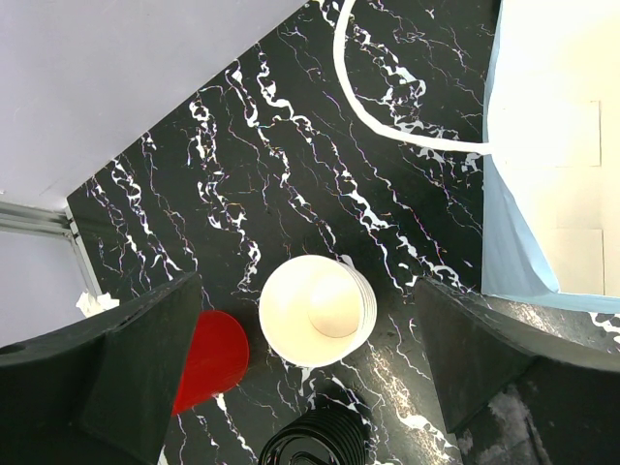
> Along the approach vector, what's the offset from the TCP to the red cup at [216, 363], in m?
0.077 m
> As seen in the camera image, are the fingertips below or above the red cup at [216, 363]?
above
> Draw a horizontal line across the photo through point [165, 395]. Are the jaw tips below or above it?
above
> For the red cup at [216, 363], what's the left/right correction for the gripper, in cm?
10.2 cm to the left
